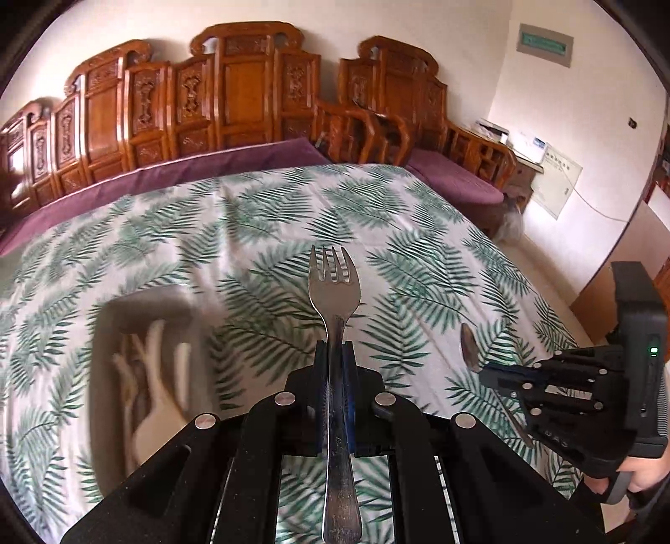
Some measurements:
> What depth does the camera see pixel x=238, y=319 at? Reply in plain English.
Its depth is about 0.266 meters.
> Please tell me the depth of pixel x=338, y=152 as seen from the camera. Reply in plain English.
0.869 meters, roughly.
> Can you tell how far pixel x=161, y=350 is from the camera? Reply in plain English.
It's 0.218 meters away.
> Based on this photo, what's the distance between pixel x=482, y=109 and pixel x=485, y=162? Reply in plain English.
About 0.728 meters apart.
